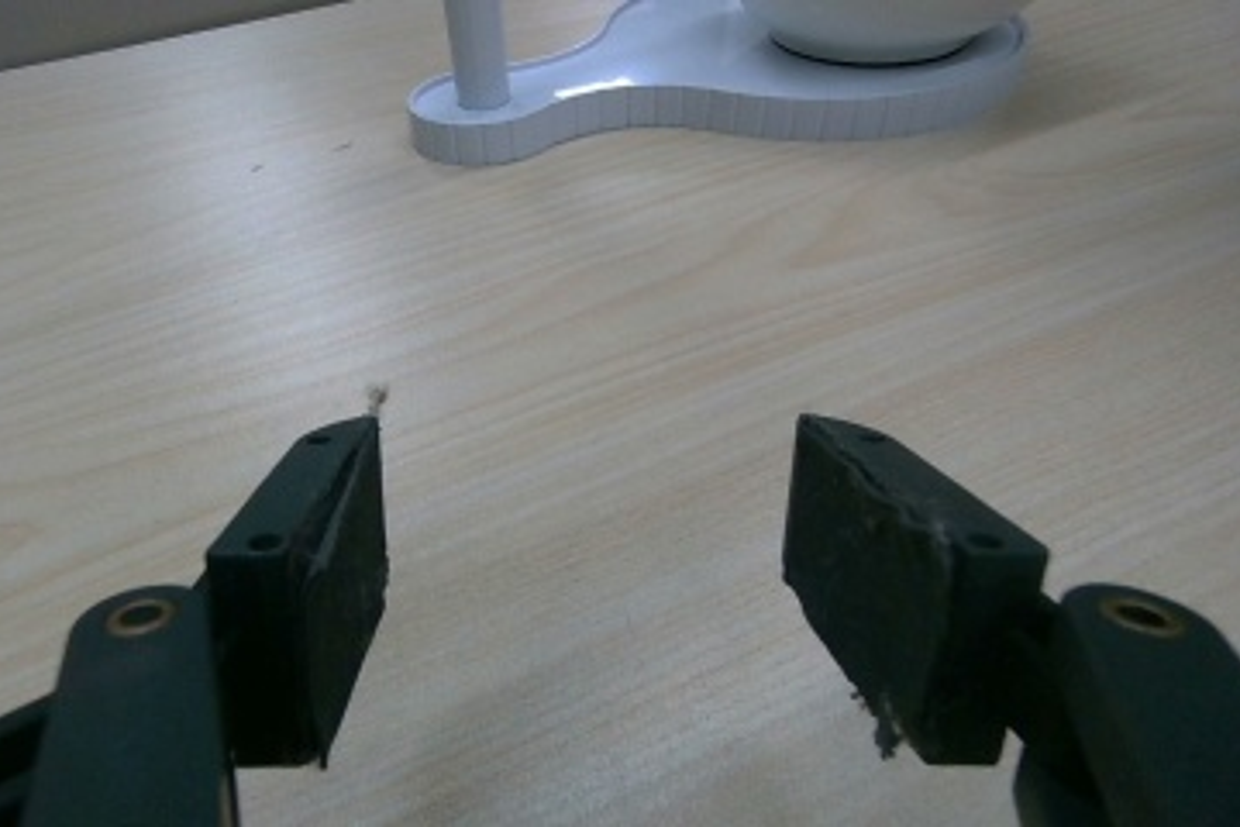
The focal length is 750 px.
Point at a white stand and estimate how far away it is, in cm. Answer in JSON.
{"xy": [680, 63], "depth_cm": 29.0}
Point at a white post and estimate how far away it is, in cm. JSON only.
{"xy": [473, 80], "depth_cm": 26.7}
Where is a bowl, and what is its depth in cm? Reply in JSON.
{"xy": [862, 39], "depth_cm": 26.0}
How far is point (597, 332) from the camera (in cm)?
19.6
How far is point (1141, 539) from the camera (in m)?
0.141
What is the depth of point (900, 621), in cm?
7.5
